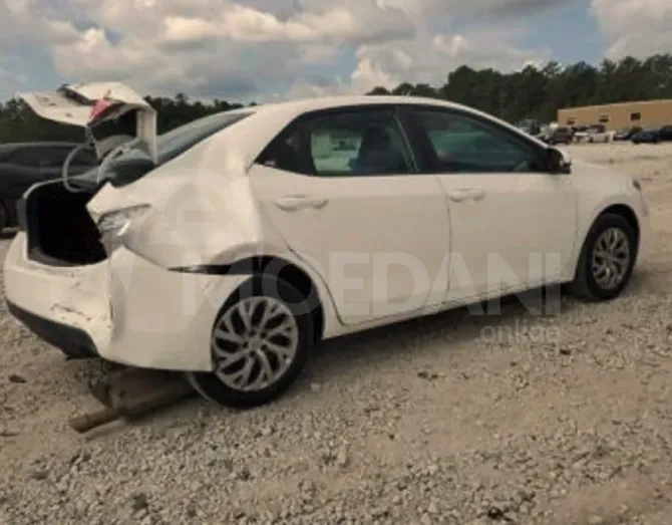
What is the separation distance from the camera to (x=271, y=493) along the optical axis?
319 centimetres

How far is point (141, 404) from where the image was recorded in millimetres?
3893

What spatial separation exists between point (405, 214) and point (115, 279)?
170cm

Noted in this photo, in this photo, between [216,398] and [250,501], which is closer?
[250,501]

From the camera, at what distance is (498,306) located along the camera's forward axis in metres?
5.66

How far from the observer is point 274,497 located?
3.16 m

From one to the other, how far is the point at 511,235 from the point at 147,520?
9.82ft

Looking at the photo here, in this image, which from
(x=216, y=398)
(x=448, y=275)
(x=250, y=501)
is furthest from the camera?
(x=448, y=275)

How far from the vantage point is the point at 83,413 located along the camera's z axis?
13.4ft

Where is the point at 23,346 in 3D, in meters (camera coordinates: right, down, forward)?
(-2.14, 0.58, 5.18)

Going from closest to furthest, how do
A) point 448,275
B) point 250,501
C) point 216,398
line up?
point 250,501, point 216,398, point 448,275

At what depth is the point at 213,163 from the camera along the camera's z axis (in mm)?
3945

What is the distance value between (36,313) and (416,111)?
2.53 meters

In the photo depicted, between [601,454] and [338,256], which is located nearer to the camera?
[601,454]

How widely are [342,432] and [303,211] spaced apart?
3.88 feet

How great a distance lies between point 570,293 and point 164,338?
135 inches

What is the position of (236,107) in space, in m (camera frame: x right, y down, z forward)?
(-0.64, -0.99, 4.81)

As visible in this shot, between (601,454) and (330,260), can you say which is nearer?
(601,454)

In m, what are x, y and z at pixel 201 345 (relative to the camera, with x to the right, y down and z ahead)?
(-0.67, 0.41, 3.73)

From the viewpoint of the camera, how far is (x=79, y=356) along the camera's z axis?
4168 millimetres

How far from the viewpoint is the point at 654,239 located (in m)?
8.30

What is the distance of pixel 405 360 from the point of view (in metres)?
4.66

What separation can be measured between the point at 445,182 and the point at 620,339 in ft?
5.04
